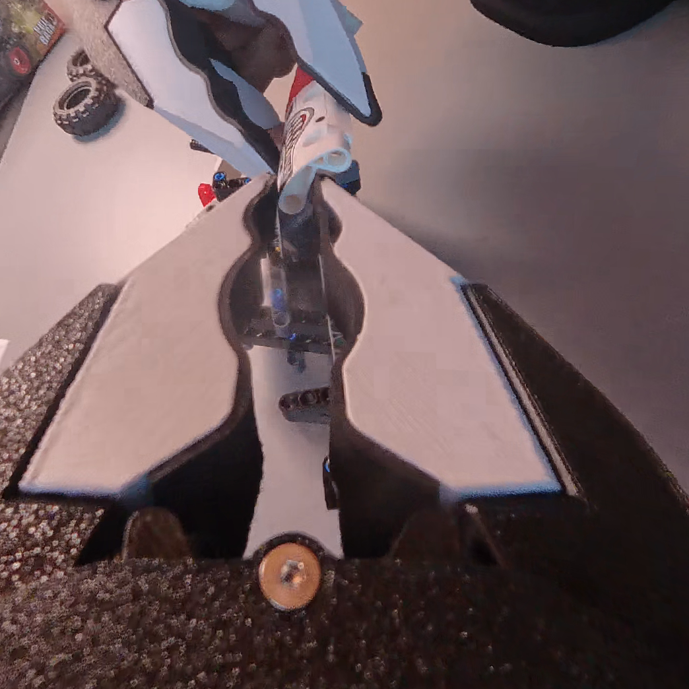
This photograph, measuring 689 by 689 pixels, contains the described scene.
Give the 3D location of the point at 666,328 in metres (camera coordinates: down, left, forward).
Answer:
(-0.011, -0.135, 0.240)

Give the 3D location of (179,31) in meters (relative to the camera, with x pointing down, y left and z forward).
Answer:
(-0.111, 0.059, 0.165)

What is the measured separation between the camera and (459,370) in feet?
0.275

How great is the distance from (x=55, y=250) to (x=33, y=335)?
6.9cm

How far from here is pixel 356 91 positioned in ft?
0.473

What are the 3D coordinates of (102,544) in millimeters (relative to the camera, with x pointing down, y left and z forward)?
(21, 27, 63)

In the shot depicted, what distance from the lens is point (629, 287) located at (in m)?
0.249

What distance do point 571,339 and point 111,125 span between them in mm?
389

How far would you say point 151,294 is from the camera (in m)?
0.092

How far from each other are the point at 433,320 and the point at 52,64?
1.920 ft

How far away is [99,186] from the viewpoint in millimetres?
387

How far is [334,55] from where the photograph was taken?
0.466 feet

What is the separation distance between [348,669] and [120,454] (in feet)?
0.119

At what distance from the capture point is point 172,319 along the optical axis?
8.8 centimetres

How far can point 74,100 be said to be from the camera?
1.365 feet

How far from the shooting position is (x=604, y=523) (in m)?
0.069

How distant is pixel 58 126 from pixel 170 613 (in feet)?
1.676

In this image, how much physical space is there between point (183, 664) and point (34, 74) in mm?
624
